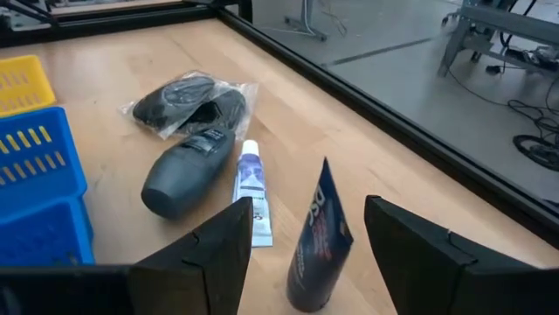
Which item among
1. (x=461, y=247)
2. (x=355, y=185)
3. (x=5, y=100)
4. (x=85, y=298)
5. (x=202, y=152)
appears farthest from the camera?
(x=5, y=100)

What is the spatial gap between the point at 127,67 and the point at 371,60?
2488mm

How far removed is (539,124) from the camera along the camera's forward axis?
6.305 ft

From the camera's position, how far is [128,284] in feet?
0.12

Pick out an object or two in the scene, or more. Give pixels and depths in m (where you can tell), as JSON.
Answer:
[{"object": "white tube", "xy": [251, 192]}, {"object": "dark bottle", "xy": [182, 173], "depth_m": 0.209}, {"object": "small dark-blue tube", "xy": [316, 238], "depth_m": 0.133}]

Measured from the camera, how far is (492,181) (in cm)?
25.8

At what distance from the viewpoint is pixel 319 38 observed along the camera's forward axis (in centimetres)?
287.6

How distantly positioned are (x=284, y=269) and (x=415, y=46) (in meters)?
3.22

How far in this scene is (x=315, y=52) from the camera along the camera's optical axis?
2.61 meters

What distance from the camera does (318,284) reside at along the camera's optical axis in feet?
0.50

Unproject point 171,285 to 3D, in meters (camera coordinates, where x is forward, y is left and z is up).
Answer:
(0.045, 0.017, -0.020)

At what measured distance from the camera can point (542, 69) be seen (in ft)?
7.22

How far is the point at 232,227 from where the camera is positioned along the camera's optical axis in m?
0.08

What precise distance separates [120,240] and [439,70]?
2788 mm

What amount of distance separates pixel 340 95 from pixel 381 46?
9.172ft

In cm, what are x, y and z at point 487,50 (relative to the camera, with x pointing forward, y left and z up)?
(236.9, -174.7, 92.3)

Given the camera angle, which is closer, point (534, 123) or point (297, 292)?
point (297, 292)

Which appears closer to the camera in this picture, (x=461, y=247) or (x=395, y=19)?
(x=461, y=247)
